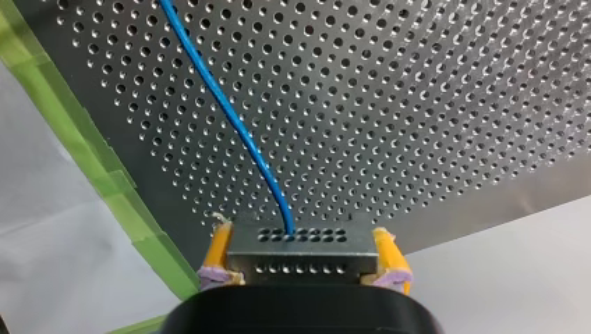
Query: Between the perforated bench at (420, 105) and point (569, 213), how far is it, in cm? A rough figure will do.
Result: I get 25 centimetres.
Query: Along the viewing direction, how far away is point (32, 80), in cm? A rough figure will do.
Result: Maybe 38 centimetres.
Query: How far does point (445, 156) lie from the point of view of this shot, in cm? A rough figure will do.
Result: Somewhere near 45 centimetres.
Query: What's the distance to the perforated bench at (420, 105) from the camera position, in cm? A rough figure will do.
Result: It's roughly 41 centimetres from the lens.
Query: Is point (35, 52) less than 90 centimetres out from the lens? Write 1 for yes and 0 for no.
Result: 1
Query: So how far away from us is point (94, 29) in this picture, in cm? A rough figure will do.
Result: 36 centimetres, roughly.
